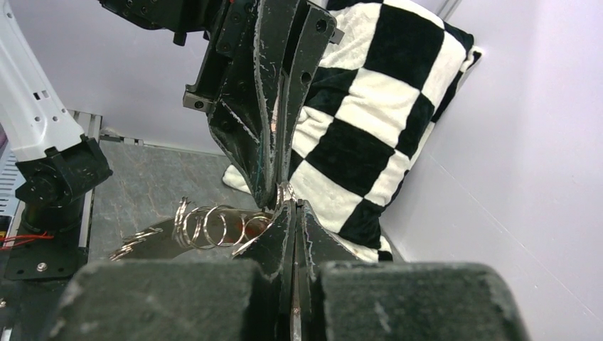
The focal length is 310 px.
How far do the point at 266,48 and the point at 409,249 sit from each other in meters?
0.79

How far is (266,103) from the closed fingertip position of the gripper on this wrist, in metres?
0.06

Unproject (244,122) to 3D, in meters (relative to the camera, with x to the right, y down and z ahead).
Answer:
(-0.034, -0.031, 0.193)

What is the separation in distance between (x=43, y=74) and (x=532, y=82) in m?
0.86

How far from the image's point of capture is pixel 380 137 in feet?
2.23

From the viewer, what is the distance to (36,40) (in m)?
0.57

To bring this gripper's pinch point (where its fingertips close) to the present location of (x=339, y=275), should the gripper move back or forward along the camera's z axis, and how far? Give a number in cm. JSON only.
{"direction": "back", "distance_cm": 11.7}

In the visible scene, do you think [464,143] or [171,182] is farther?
[464,143]

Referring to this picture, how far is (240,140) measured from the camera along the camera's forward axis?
0.20 m

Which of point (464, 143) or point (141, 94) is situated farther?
point (464, 143)

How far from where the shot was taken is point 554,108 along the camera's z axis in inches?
24.38

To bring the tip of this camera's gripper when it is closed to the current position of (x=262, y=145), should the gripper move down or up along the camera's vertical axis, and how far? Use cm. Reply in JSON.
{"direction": "up", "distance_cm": 3.1}

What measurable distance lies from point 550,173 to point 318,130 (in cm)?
47.7

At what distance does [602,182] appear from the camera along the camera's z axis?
0.55 meters

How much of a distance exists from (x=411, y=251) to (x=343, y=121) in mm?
417

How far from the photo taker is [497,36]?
722mm

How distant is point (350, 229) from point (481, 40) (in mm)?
567

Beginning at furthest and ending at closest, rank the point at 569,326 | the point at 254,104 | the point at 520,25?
the point at 520,25
the point at 569,326
the point at 254,104

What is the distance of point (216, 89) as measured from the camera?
0.683 ft

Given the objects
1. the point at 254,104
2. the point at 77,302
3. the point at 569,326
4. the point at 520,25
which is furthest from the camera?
the point at 520,25

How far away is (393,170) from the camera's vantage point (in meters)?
0.71

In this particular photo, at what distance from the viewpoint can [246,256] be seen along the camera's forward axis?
0.263ft

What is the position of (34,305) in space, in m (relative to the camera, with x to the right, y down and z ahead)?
(-0.320, 0.162, 0.368)

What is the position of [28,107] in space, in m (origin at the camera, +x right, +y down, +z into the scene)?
(-0.305, -0.072, 0.342)

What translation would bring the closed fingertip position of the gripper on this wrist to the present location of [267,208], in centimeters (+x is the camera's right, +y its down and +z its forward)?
(-1.7, 0.4, 2.2)

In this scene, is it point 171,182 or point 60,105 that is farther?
point 171,182

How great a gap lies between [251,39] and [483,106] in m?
0.72
